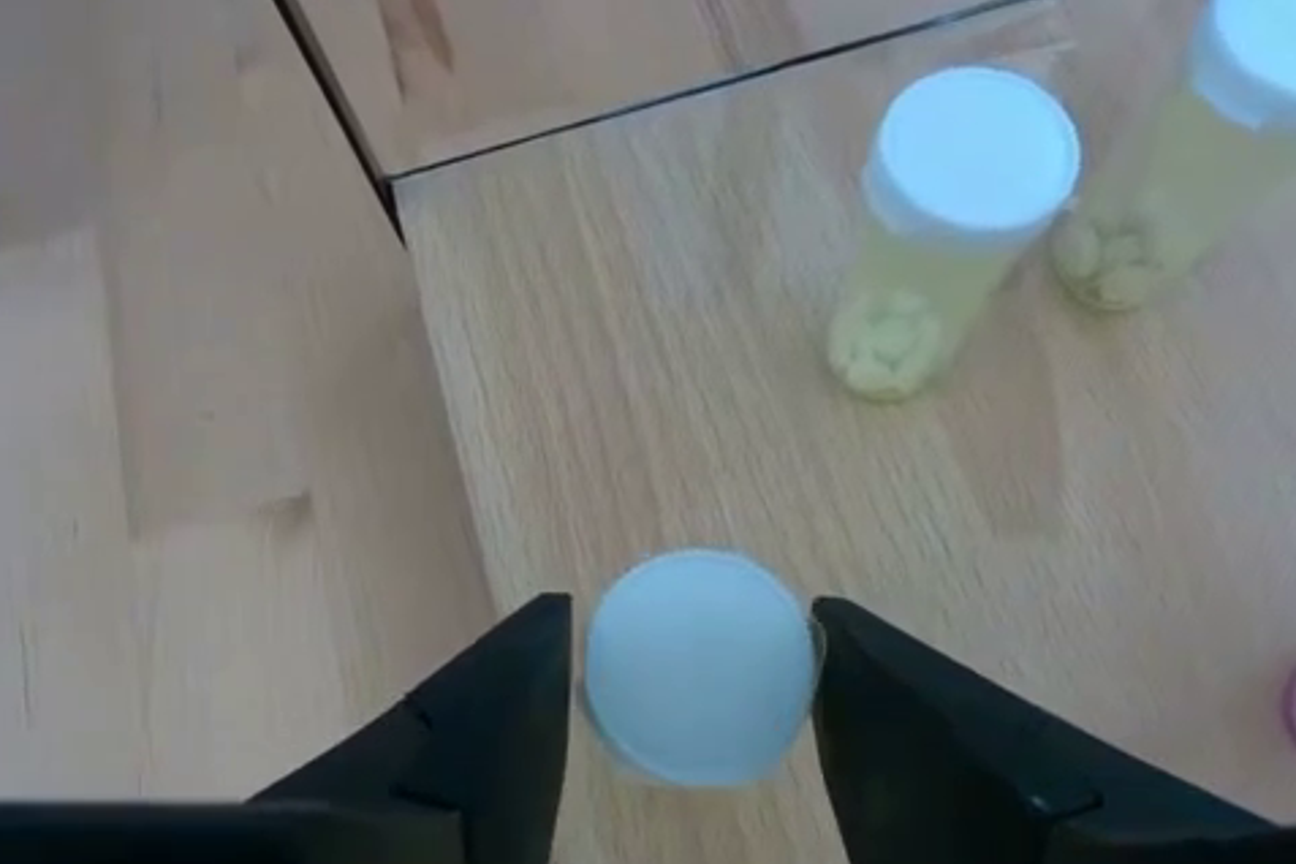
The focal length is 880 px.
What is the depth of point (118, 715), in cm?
20.8
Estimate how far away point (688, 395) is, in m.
0.175
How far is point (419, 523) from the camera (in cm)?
21.9
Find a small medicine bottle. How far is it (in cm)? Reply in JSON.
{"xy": [976, 156], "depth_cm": 11.6}
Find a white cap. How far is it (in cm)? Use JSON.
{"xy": [699, 667], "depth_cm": 10.0}
